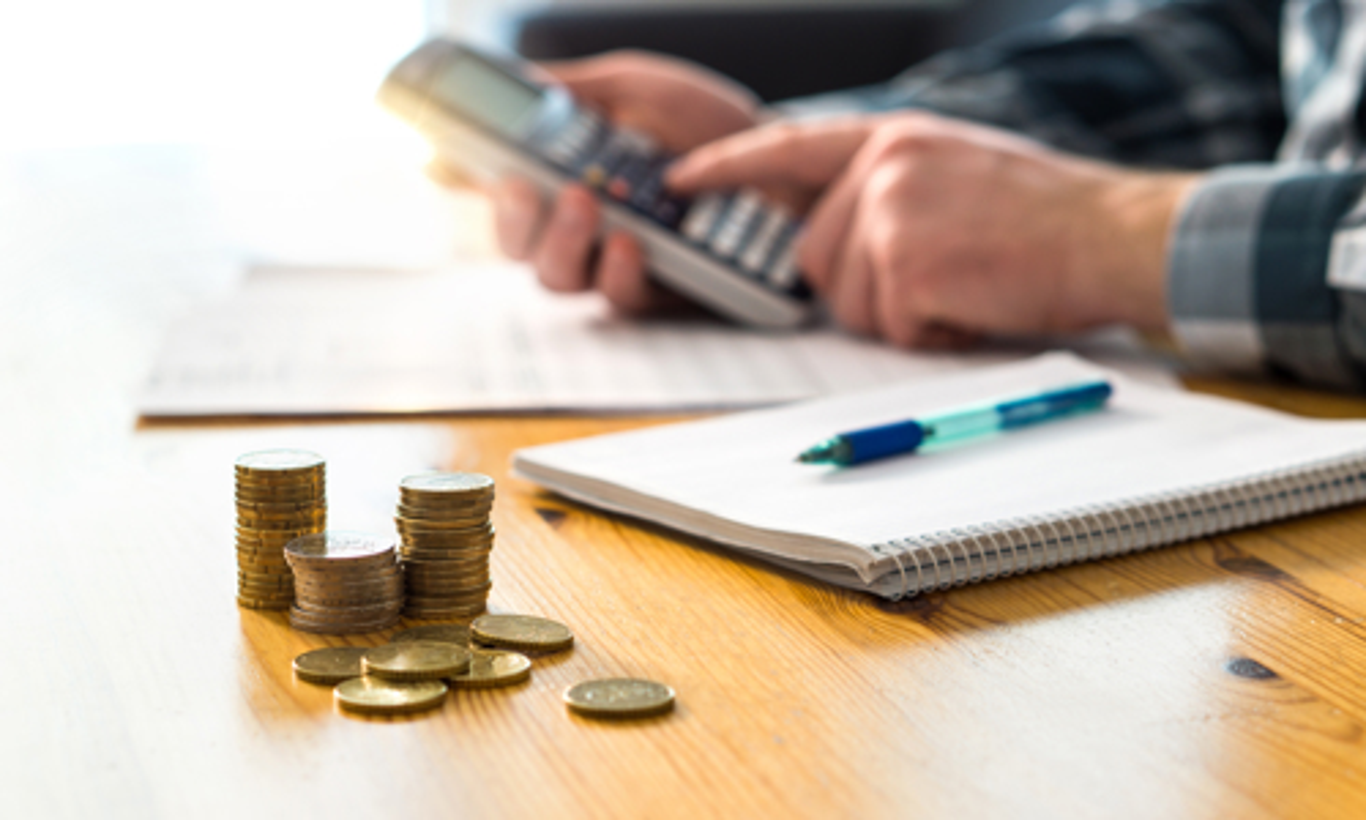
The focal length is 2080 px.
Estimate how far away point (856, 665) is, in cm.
42.4
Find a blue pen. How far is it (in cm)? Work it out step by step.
Location: (954, 425)
Endpoints: (799, 460), (1113, 392)
Apparent size = sqrt((1113 - 799)^2 + (460 - 392)^2) = 321 px
Actual size: about 8.2 cm
Depth = focal length * actual size / apparent size = 2080 * 8.2 / 321 = 53.1 cm
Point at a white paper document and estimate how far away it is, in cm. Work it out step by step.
Location: (484, 348)
Endpoints: (165, 348), (1017, 356)
Apparent size = sqrt((1017 - 165)^2 + (356 - 348)^2) = 852 px
Actual size: about 27.8 cm
Depth = focal length * actual size / apparent size = 2080 * 27.8 / 852 = 67.9 cm
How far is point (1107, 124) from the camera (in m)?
0.871
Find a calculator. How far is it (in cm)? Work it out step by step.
Location: (610, 165)
Endpoints: (402, 61), (812, 302)
Apparent size = sqrt((812 - 402)^2 + (302 - 61)^2) = 476 px
Actual size: about 17.2 cm
Depth = focal length * actual size / apparent size = 2080 * 17.2 / 476 = 75.2 cm
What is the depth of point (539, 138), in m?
0.763
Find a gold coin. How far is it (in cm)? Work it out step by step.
Location: (618, 698)
Endpoints: (566, 698), (673, 698)
Apparent size = 673 - 566 = 107 px
Actual size: about 2.1 cm
Depth = focal length * actual size / apparent size = 2080 * 2.1 / 107 = 40.8 cm
